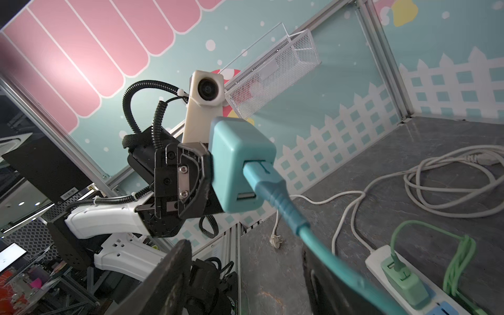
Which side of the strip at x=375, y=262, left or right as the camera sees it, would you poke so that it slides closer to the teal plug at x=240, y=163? right
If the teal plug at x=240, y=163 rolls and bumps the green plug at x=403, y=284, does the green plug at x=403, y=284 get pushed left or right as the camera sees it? right
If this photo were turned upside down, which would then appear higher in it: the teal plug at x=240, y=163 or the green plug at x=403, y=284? the green plug
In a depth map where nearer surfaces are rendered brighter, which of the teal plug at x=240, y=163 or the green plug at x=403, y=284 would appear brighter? the teal plug
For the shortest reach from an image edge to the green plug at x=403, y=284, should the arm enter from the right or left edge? right
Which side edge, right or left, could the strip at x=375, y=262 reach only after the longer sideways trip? left
